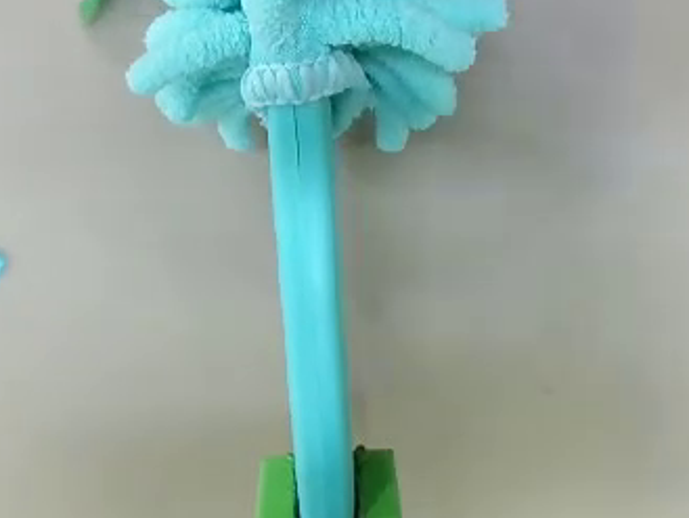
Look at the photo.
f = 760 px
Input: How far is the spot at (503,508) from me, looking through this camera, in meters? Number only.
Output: 0.204
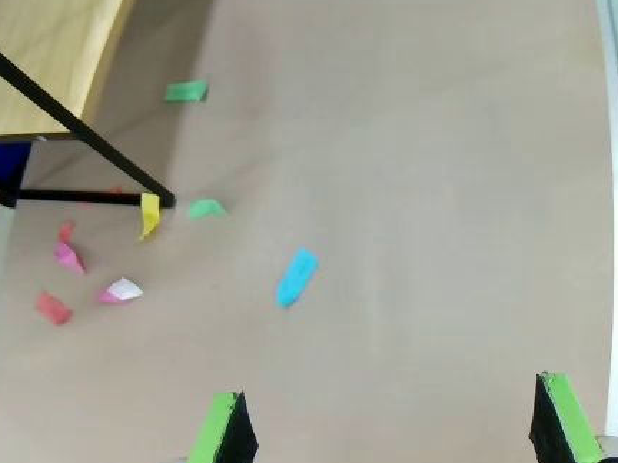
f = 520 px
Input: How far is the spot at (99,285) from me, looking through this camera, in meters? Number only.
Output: 0.468
